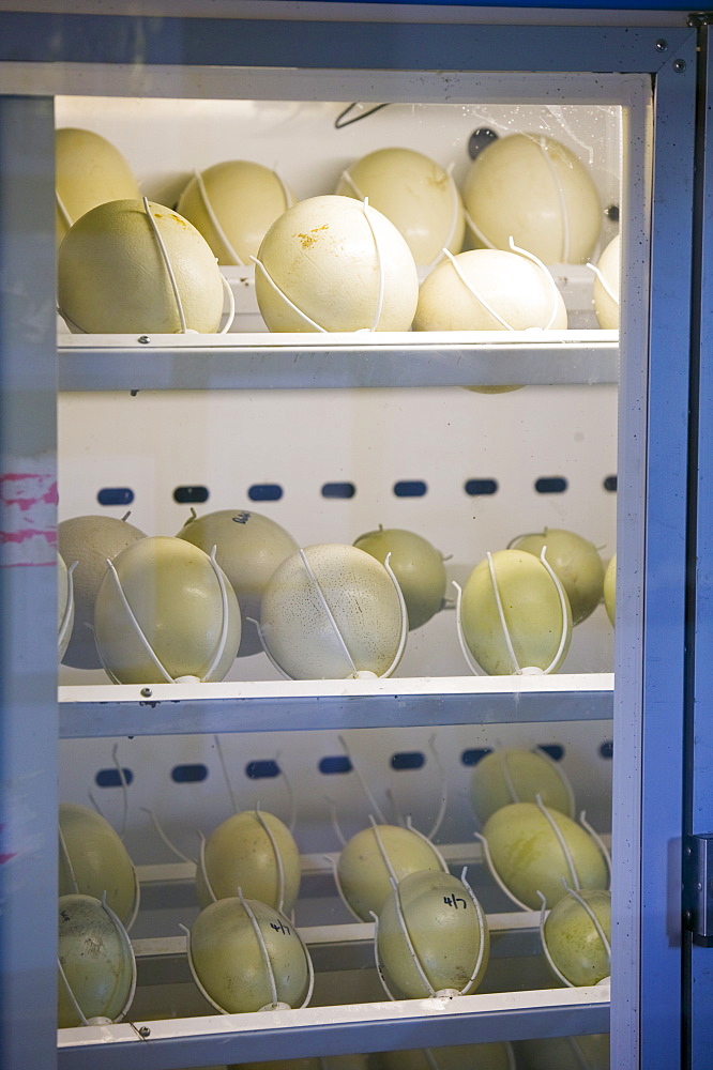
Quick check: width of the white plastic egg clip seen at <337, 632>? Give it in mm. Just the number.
142
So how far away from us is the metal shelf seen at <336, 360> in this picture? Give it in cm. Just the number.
119.6
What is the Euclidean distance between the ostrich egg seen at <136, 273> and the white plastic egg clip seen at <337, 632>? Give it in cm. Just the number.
35.8
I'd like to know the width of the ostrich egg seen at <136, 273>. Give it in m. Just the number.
0.143
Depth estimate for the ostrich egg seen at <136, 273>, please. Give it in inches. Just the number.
46.8
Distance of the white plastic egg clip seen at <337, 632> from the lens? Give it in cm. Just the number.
123.6
